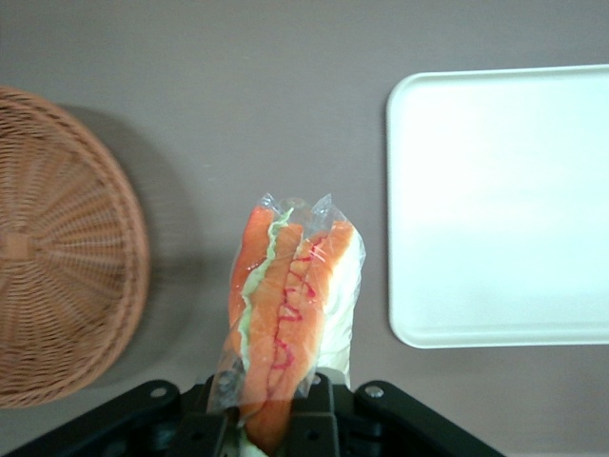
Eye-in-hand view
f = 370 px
[request] What's the distance from my viewpoint to the tray seen at x=500, y=205, in cm? No need to be exact. Reply in plain English.
[reply] The range from the camera to the tray seen at x=500, y=205 is 36 centimeters.
[request] Would you say the basket seen at x=67, y=257 is behind the sandwich seen at x=290, y=314, depth-wise, from the camera's view? Answer yes or no.
[reply] yes
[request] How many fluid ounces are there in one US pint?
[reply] There are 16 US fluid ounces in one US pint.
[request] please estimate depth for the spot at x=418, y=122
(in cm) No need to be exact. Reply in plain English.
[reply] Judging by eye, the spot at x=418, y=122 is 35 centimeters from the camera.
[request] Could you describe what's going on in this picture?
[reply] A black gripper at the bottom edge is at a plastic-wrapped item that looks like a hot dog or sandwich, with orange, green and white parts and a red squiggle. A round woven basket is partly visible on the left, and a pale rectangular tray is on the right. Everything is set against a plain grey surface.
[request] what depth is the spot at x=494, y=191 at
(in cm) No need to be exact. Reply in plain English.
[reply] The camera sees the spot at x=494, y=191 at a depth of 36 centimeters.
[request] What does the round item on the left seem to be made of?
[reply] It seems to be made of woven wicker or a similar material.
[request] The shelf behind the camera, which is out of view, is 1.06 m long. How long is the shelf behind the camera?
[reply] The shelf is 1.06 m long.
